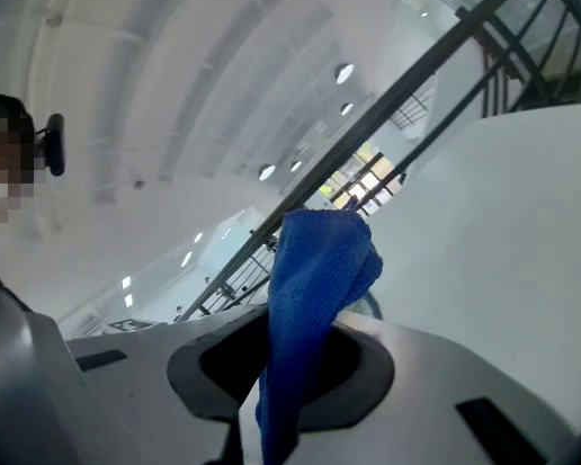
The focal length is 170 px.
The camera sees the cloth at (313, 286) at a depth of 0.088 metres.
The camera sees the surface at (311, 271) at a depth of 0.092 metres.
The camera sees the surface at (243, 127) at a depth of 3.979 metres.
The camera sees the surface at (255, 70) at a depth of 2.787 metres.
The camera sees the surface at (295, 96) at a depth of 4.177 metres.
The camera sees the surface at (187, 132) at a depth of 2.935 metres.
